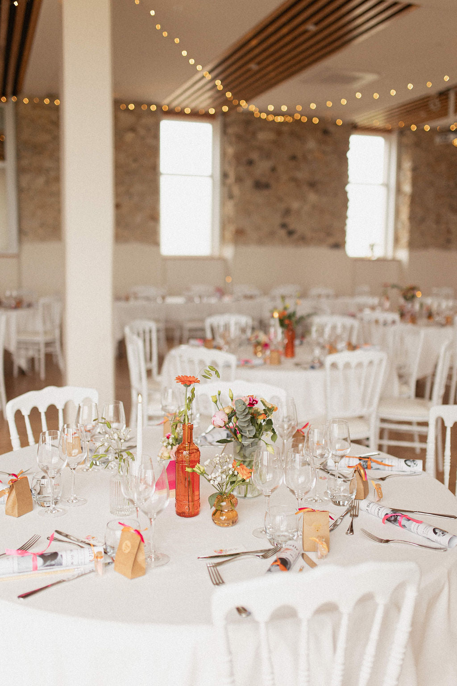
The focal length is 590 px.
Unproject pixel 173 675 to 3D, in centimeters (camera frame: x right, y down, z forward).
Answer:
(-11, 66, 116)

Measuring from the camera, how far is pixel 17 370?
23.6ft

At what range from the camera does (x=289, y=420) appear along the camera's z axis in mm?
2174

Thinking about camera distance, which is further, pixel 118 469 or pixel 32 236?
pixel 32 236

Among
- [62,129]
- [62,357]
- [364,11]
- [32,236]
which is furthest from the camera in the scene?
[32,236]

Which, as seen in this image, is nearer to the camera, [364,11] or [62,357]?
[364,11]

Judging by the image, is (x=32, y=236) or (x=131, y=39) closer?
(x=131, y=39)

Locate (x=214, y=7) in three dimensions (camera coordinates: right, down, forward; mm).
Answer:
(-139, -3419, 5977)

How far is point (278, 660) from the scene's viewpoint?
1192 millimetres

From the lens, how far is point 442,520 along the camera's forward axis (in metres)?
1.66

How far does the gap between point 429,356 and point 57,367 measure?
4.51 m

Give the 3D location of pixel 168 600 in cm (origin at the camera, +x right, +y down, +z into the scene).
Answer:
(-13, 55, 125)

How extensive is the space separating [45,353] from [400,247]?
7789 mm

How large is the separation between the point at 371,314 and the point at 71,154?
384 centimetres

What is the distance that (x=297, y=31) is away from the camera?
21.6 ft

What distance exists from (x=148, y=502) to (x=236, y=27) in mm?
6395

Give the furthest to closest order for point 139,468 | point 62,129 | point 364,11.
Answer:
point 364,11 > point 62,129 > point 139,468

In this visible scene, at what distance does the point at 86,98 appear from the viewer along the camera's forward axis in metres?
3.80

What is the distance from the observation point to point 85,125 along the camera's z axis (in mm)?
3826

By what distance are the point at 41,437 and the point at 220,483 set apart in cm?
55

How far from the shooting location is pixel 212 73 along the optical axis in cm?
826

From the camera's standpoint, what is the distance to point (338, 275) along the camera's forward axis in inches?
461

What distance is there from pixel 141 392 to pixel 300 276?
792 cm
